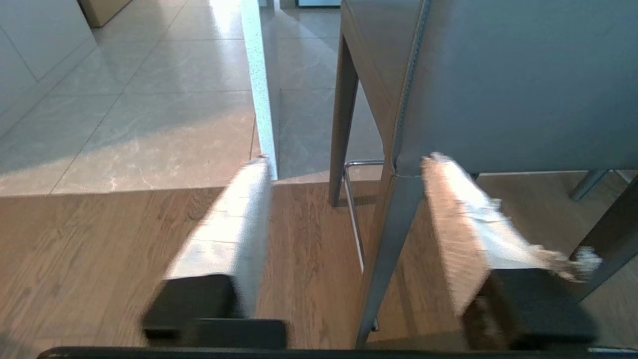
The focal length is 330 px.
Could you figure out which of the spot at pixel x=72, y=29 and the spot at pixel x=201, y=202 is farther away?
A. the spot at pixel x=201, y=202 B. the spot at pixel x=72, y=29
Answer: B. the spot at pixel x=72, y=29
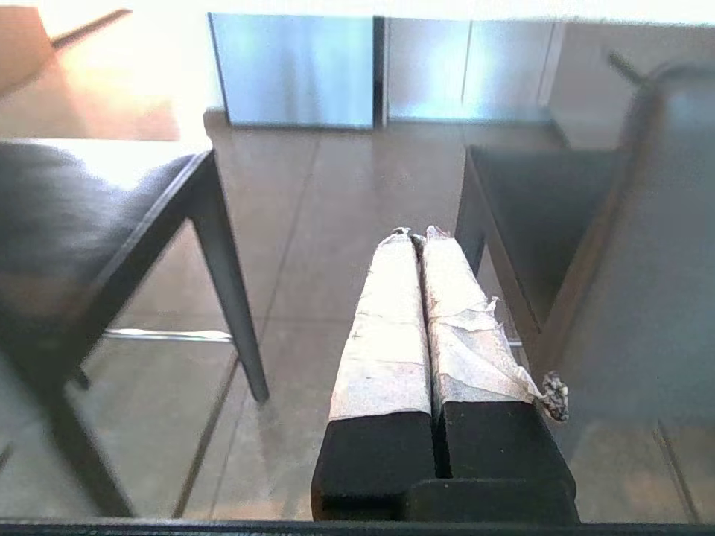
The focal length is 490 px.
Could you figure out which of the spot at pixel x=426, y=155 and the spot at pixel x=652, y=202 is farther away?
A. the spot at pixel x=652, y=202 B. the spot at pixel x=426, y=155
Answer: B. the spot at pixel x=426, y=155
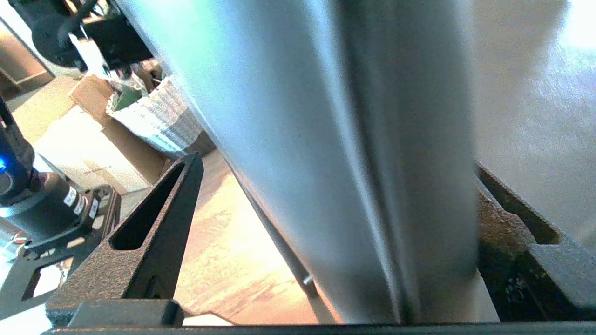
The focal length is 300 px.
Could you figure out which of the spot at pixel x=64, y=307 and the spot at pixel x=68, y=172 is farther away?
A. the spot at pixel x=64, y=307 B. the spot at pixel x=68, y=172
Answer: B. the spot at pixel x=68, y=172
